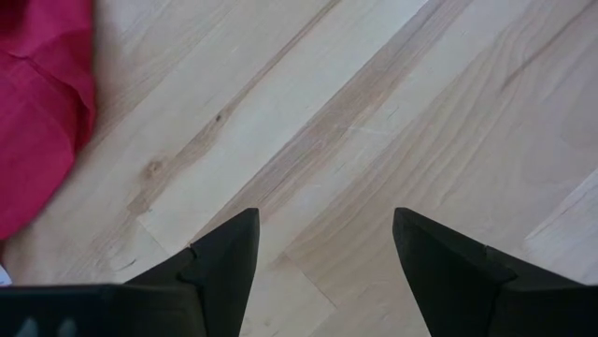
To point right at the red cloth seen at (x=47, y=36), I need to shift 16.8 centimeters left and 7.0 centimeters up.
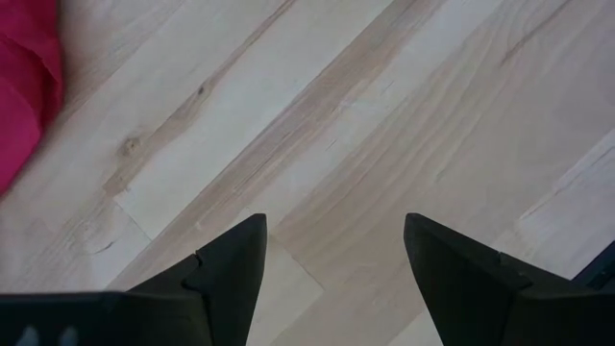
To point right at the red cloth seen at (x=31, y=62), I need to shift 16.8 centimeters left and 5.6 centimeters up.
